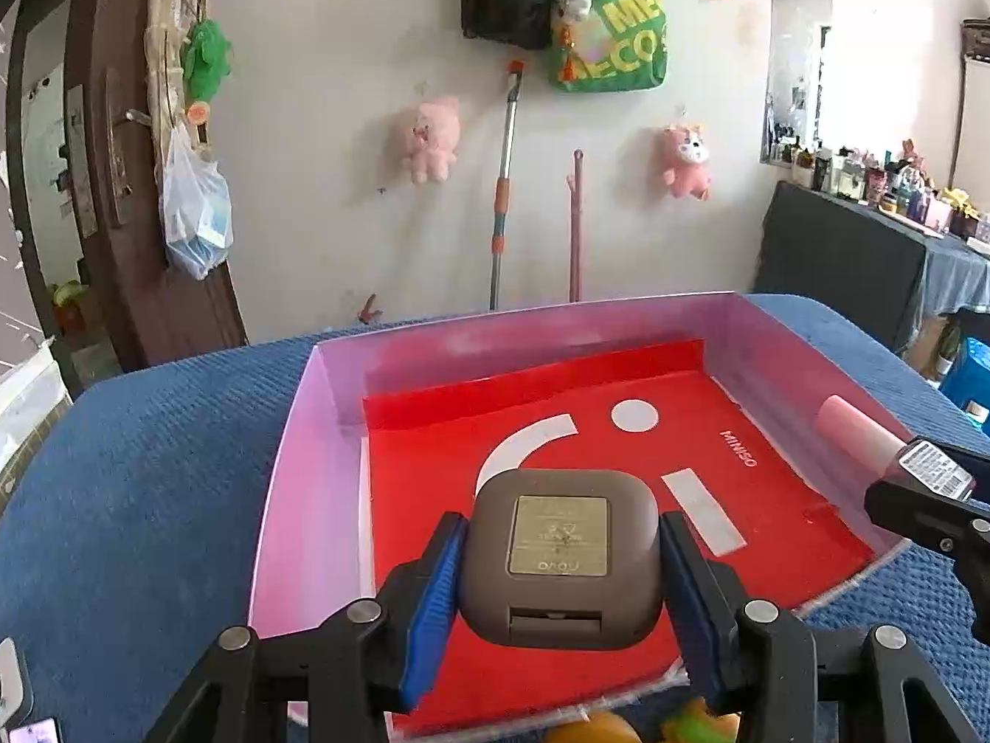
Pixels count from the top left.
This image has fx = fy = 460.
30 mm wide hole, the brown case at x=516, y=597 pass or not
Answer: No.
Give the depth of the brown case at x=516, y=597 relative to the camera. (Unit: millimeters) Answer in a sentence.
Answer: The brown case at x=516, y=597 sits 95 mm from the camera.
